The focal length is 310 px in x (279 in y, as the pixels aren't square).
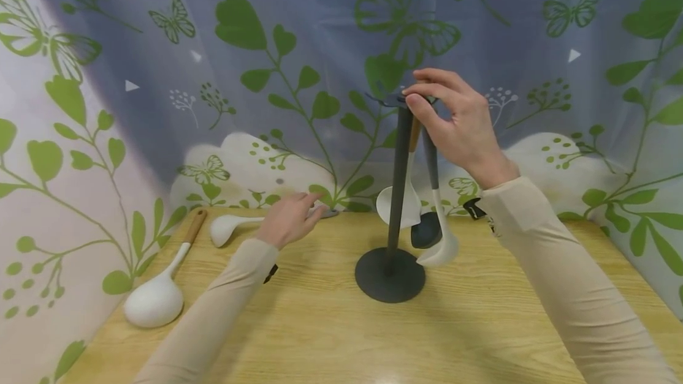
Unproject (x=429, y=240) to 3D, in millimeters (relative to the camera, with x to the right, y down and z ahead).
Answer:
(160, 97, 557)

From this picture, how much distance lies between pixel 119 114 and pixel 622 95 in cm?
90.1

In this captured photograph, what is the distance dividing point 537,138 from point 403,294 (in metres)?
0.42

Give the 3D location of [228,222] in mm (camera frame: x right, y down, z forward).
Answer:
(-251, 74, 704)

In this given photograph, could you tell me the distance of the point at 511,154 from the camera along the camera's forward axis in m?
0.62

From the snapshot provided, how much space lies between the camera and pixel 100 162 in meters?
0.53

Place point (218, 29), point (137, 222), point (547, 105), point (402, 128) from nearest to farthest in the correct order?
point (402, 128)
point (218, 29)
point (547, 105)
point (137, 222)

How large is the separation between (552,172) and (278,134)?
1.871 feet

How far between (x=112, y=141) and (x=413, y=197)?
1.812 ft

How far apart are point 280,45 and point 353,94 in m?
0.13

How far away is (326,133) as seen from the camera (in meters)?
0.57

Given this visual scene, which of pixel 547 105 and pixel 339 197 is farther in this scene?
pixel 339 197

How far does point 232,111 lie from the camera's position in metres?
0.58

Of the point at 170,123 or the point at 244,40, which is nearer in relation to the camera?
the point at 244,40

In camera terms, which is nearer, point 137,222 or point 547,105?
point 547,105

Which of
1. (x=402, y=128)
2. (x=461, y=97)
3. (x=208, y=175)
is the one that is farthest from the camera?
(x=208, y=175)

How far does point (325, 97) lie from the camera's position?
51.2 centimetres

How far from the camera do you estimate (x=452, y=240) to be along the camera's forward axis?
0.45m

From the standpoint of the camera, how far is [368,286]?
0.60 m

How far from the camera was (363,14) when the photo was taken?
43.0cm

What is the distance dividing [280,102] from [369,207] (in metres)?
0.35

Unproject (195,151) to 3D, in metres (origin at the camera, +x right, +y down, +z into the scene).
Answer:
(-0.327, -0.101, 0.706)

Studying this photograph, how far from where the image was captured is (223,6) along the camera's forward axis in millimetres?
439
